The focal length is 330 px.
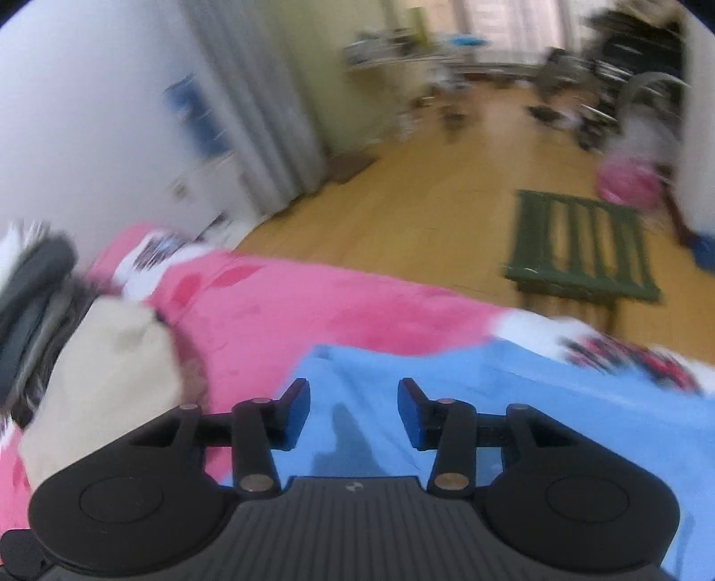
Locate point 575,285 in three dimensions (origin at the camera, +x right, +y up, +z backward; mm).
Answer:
(354, 36, -456)

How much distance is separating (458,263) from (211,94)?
42.45 inches

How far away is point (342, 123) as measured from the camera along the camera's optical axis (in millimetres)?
1465

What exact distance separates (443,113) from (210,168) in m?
1.349

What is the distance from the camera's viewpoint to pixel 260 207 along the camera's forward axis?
4.474ft

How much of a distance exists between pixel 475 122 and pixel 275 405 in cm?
190.2

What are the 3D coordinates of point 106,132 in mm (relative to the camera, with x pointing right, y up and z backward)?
(-957, 667, -864)

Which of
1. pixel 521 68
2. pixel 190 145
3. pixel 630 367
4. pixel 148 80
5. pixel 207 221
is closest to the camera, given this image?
pixel 630 367

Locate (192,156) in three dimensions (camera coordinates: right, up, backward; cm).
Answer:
(-71.9, 65.8, -121.4)

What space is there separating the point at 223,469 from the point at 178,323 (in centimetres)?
18.3

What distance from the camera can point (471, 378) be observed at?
19.8cm

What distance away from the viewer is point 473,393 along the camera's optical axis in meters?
0.191

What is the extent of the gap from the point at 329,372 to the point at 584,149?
160.1 centimetres

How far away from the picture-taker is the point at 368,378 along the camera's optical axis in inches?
8.59

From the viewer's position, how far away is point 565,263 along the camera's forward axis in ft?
1.595

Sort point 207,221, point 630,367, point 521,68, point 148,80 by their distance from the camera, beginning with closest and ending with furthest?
point 630,367 < point 148,80 < point 207,221 < point 521,68

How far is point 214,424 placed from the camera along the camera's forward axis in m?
0.076

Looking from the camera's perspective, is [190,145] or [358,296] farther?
[190,145]

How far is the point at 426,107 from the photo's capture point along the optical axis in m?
1.819

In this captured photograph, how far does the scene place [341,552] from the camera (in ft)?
0.142

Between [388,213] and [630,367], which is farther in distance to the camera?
[388,213]

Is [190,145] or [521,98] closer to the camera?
[190,145]

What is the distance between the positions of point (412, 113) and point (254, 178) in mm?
1094
